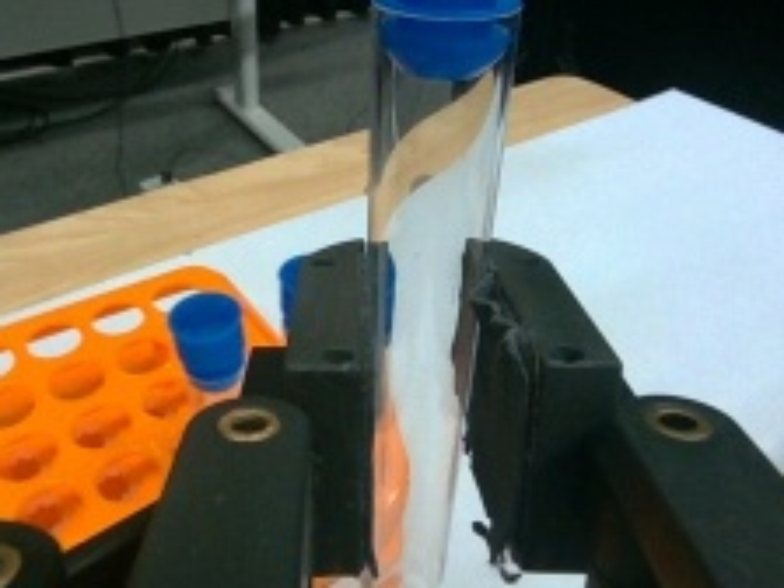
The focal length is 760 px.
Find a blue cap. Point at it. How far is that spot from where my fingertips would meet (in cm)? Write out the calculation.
Where the fingertips would meet: pixel (411, 331), depth ≈ 11.4 cm
Blue cap: pixel (204, 320), depth ≈ 16.7 cm
Ahead = object depth - fingertip depth = 16.7 - 11.4 = 5.3 cm
Right of the fingertips ≈ -4.1 cm
Down from the fingertips ≈ 0.1 cm
Distance = √(ahead² + right² + down²) = √(5.3² + (-4.1)² + 0.1²) = 6.7 cm
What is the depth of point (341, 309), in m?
0.085
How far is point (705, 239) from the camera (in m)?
0.411
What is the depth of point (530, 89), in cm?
61.3
